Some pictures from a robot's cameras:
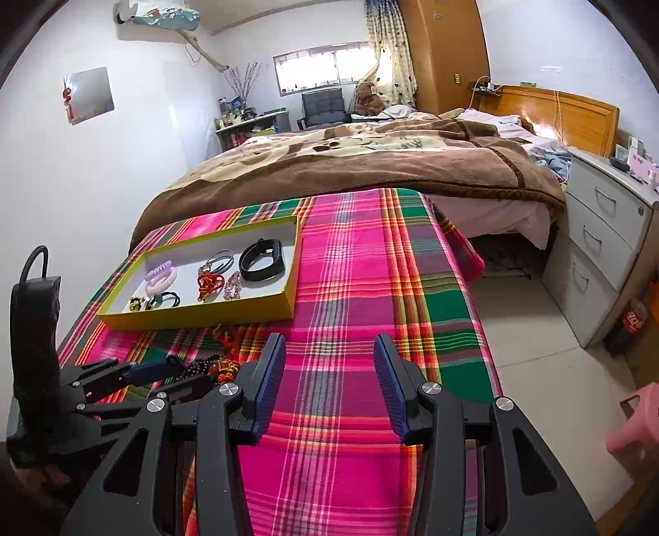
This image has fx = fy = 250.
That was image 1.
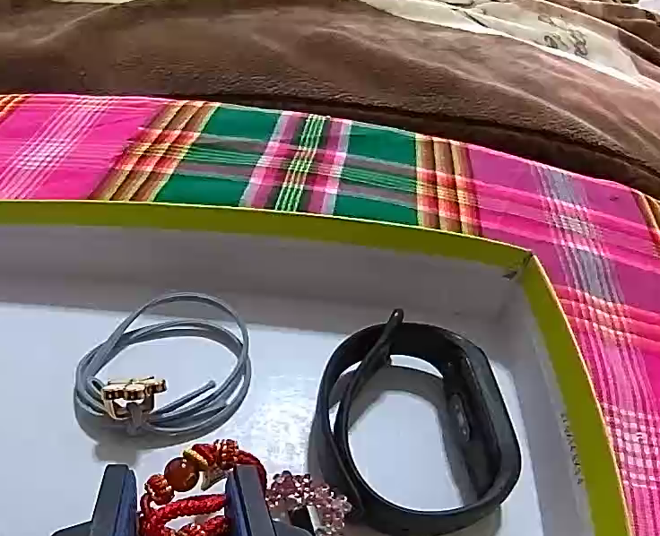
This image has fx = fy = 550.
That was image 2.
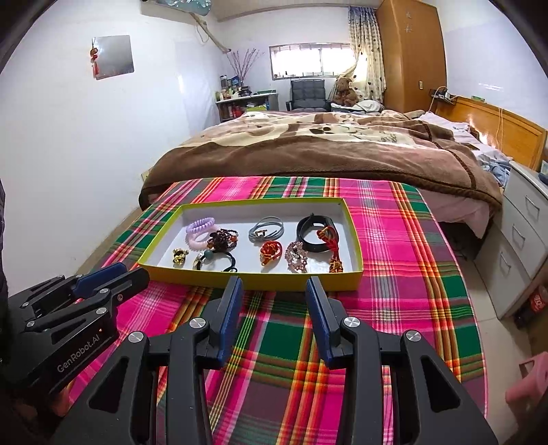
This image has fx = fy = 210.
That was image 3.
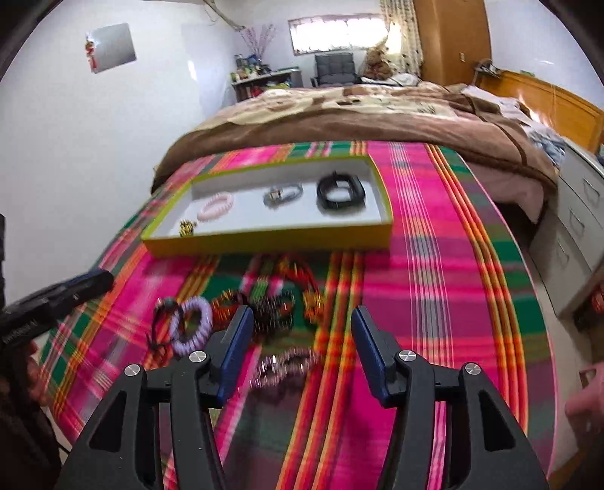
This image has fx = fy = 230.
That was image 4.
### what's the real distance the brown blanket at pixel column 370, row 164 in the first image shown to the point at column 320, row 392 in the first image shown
They're about 0.758 metres apart.

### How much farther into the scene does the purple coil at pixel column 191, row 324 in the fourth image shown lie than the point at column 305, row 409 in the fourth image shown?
About 0.059 metres.

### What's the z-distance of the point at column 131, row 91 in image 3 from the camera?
It's 1.124 metres away.

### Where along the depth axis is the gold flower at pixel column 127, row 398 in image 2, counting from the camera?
0.137 metres, roughly.

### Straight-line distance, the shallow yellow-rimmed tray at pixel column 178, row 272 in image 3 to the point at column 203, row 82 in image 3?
2.667 metres or so.

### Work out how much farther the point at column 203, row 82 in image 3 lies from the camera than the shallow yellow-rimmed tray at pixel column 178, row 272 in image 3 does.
By about 1.781 metres.

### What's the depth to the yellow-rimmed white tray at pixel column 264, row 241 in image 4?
About 0.212 metres from the camera.

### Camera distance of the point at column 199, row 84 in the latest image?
The depth is 1.633 metres.

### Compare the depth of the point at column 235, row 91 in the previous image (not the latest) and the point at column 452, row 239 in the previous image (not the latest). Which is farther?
It's the point at column 235, row 91 in the previous image (not the latest).

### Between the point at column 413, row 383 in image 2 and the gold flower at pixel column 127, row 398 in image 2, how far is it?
The distance is about 0.087 metres.

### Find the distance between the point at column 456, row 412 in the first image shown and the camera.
I'd say 0.063 metres.

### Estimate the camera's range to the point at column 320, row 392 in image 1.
That's 0.168 metres.

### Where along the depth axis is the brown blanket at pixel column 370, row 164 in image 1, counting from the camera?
The brown blanket at pixel column 370, row 164 in image 1 sits about 0.763 metres away.

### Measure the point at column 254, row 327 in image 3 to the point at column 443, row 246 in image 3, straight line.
0.289 metres

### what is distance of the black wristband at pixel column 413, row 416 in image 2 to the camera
It's about 0.161 metres away.

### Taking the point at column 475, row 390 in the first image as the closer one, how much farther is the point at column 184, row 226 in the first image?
Looks like 0.335 metres.

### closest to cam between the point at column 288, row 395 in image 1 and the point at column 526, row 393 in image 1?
The point at column 288, row 395 in image 1 sits closer.

